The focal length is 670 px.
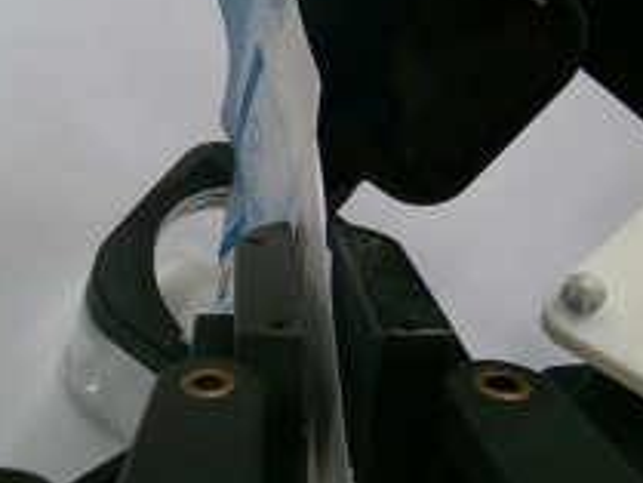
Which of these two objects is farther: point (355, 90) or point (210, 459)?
point (355, 90)

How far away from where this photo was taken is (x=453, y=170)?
0.203m

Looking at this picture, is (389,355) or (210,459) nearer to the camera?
(210,459)

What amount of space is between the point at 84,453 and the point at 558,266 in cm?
26.7

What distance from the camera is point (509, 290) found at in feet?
1.144

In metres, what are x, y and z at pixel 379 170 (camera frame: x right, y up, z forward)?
(0.017, 0.022, 0.211)

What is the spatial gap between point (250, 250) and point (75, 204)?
7.35 inches

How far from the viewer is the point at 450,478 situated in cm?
7.6

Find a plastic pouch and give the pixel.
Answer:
(272, 164)

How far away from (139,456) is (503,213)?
33.8 centimetres

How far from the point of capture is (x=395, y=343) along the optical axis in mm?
80

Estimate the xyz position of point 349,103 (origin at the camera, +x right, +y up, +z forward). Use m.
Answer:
(0.008, 0.041, 0.203)

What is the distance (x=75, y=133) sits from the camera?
28.0 cm

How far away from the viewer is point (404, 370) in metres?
0.081

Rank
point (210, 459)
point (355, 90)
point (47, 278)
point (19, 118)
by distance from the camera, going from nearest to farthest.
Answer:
1. point (210, 459)
2. point (355, 90)
3. point (47, 278)
4. point (19, 118)

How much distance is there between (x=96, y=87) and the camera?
0.978 ft

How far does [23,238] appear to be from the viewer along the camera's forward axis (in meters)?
0.246
